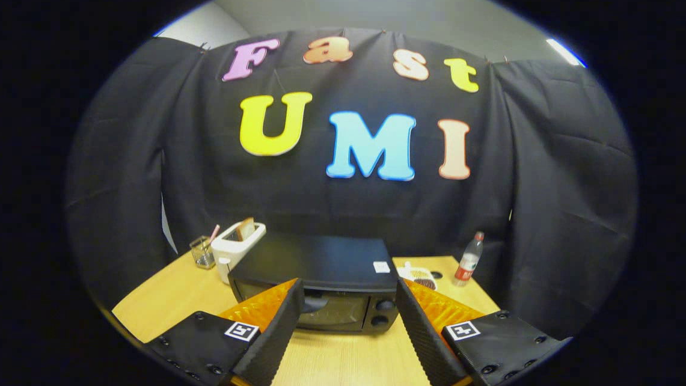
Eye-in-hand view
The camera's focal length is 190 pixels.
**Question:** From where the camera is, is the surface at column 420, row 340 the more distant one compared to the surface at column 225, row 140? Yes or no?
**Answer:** no

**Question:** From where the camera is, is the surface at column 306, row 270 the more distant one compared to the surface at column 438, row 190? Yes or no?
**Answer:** no

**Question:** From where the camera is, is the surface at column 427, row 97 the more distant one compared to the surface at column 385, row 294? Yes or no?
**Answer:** yes

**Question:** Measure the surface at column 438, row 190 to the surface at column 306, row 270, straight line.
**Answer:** 603 mm

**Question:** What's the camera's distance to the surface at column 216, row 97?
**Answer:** 638 mm

